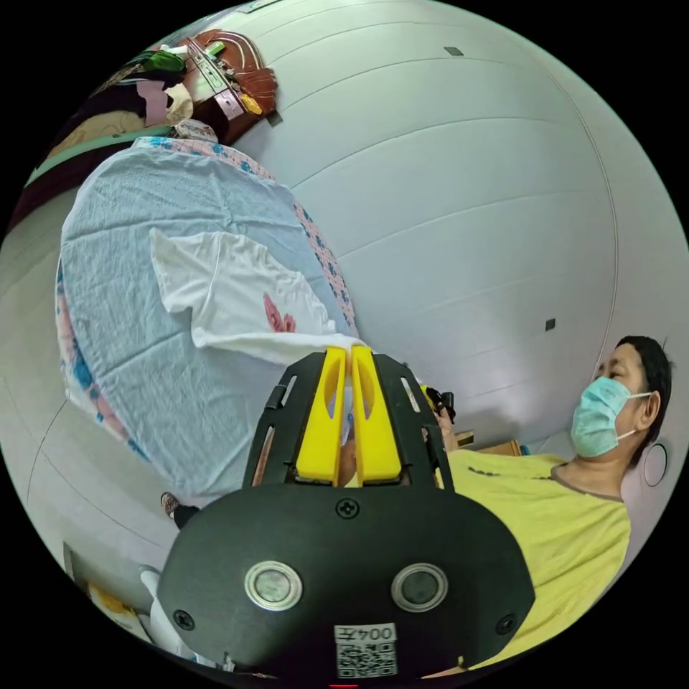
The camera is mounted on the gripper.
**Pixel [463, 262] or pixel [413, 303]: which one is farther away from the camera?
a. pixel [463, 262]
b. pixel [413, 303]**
b

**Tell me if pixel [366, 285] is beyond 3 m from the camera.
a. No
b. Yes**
a

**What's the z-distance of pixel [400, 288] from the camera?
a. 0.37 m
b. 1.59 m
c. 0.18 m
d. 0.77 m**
b

